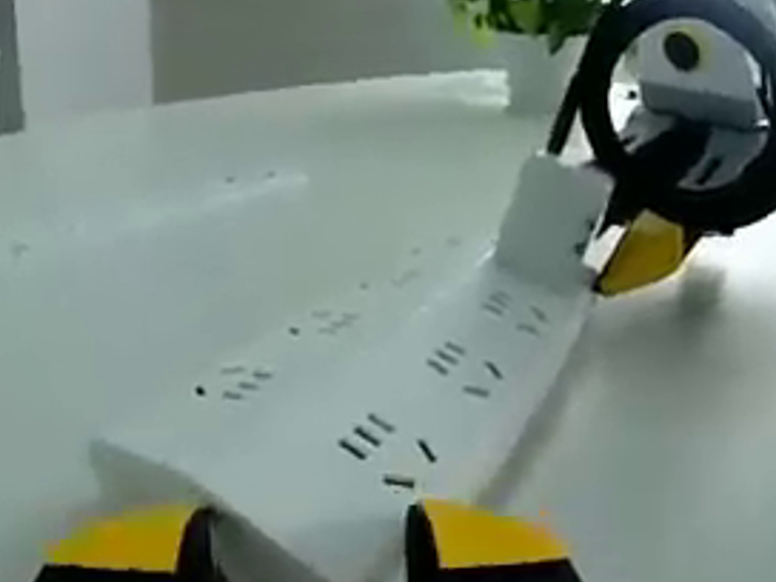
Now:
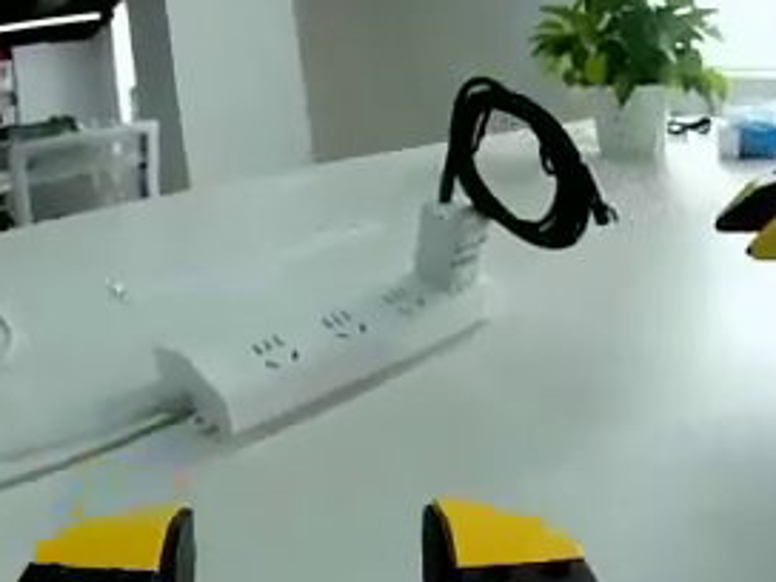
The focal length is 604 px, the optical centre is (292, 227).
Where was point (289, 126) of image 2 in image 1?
[132, 66]
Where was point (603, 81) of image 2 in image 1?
[536, 27]
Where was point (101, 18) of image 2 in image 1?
out of view
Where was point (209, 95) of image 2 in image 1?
[51, 32]
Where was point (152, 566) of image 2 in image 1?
on the gripper
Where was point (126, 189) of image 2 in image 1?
out of view
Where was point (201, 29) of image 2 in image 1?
out of view
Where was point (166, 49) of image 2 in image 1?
out of view
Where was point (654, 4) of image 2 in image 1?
out of view
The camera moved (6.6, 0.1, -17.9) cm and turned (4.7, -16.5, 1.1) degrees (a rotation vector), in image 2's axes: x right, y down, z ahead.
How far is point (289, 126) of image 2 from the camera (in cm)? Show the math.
In image 1: (132, 66)
Lens distortion: too large to triangulate
Depth by eye: about 317.2 cm
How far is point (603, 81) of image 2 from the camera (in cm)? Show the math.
In image 1: (536, 27)
Lens distortion: too large to triangulate
Depth by eye: about 89.3 cm
